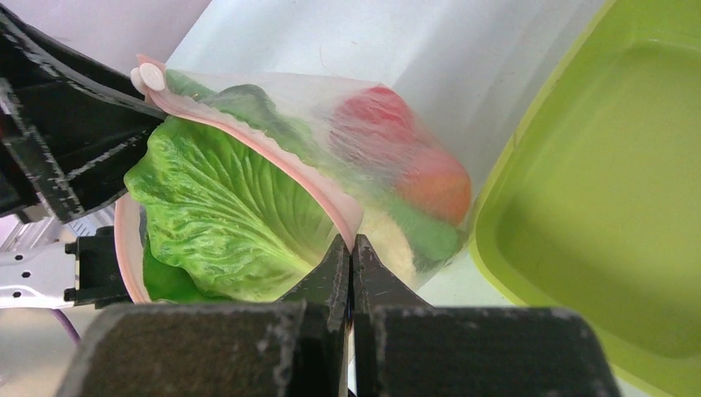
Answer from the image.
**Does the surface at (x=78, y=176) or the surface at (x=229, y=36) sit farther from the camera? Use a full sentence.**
As for the surface at (x=78, y=176) and the surface at (x=229, y=36), the farther away is the surface at (x=229, y=36).

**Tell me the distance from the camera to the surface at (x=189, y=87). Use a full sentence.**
The estimated depth of the surface at (x=189, y=87) from the camera is 18.5 centimetres.

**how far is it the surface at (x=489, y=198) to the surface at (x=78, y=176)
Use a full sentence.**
From the surface at (x=489, y=198) to the surface at (x=78, y=176) it is 31.6 centimetres.

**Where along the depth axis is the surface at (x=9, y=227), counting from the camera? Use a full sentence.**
The distance between the camera and the surface at (x=9, y=227) comes out to 45.0 centimetres.

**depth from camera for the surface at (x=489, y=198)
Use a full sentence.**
The distance between the lens and the surface at (x=489, y=198) is 34.3 centimetres.

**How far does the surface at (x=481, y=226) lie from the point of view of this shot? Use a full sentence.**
The distance between the camera and the surface at (x=481, y=226) comes out to 34.6 centimetres.

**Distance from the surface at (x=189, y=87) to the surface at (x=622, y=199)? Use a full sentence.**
The distance of the surface at (x=622, y=199) from the surface at (x=189, y=87) is about 41.7 centimetres.

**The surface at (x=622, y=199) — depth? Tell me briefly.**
The depth of the surface at (x=622, y=199) is 37.0 centimetres.

